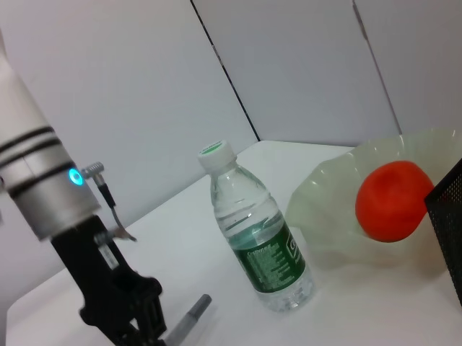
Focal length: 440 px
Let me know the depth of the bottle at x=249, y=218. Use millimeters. 401 mm
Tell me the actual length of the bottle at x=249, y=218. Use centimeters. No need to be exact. 18 cm
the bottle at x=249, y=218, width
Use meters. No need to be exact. 0.06 m
